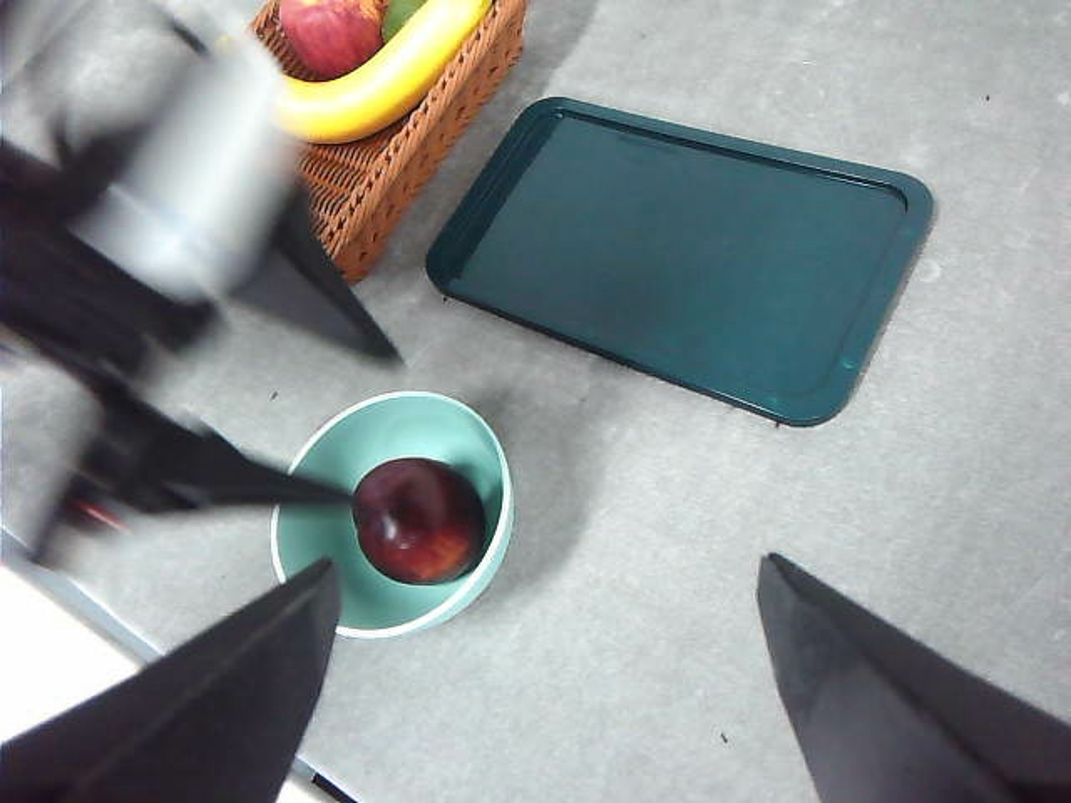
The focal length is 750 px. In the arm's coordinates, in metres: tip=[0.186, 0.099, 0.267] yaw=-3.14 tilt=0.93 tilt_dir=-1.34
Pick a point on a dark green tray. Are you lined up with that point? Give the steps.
Dark green tray: pixel (688, 251)
Spot straight below the gripper: (707, 745)
Error right in the picture ≈ 0.016 m (measured in the arm's xy plane; from this camera angle, the point appears left of the landing spot)
Error up in the picture ≈ 0.260 m
Picture right, in the arm's axes = (cos(yaw), sin(yaw)) = (cos(-3.14), sin(-3.14)) = (-1.000, -0.002)
Picture up, in the arm's axes = (-sin(yaw), cos(yaw)) = (0.002, -1.000)
Move = error right × picture right + error up × picture up = 0.016 × (-1.000, -0.002) + 0.260 × (0.002, -1.000) = (-0.015, -0.260) m
New position = tip + move = (0.186, 0.099) + (-0.015, -0.260) = (0.171, -0.161) m
Distance to move = √((-0.015)² + (-0.260)²) = 0.260 m
Lined up (within 0.02 m)? 0.260 ≥ 0.02, so no
